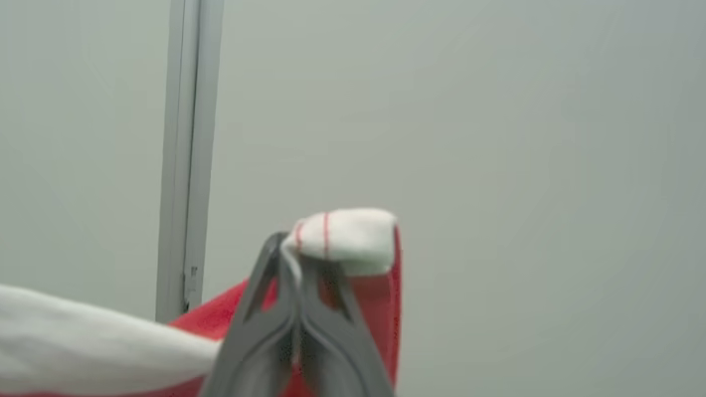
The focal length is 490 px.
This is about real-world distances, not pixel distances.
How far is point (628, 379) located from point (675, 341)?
72 mm

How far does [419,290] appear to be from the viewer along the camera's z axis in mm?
632

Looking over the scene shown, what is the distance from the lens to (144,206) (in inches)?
25.26

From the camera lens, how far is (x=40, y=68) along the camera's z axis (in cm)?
62.2

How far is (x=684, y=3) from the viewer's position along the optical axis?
573 millimetres

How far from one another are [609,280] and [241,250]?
461 millimetres

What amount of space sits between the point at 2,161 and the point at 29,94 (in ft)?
0.349

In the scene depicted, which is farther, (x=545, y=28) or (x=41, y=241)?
(x=41, y=241)

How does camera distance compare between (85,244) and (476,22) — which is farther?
(85,244)

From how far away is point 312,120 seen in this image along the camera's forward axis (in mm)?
614

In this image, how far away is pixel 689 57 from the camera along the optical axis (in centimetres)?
58.0

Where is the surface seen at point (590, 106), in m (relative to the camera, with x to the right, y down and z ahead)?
(0.271, -0.105, 0.594)

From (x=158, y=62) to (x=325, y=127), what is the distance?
0.234 metres

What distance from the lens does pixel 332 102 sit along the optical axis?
24.02 inches

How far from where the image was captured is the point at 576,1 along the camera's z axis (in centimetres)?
58.0

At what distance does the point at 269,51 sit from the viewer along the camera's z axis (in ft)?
1.990

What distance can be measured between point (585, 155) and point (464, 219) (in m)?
0.155

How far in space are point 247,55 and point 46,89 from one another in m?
0.285

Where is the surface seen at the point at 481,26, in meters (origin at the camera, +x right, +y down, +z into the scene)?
(0.147, -0.199, 0.590)

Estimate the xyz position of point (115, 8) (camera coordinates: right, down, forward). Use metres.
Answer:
(-0.306, -0.246, 0.609)
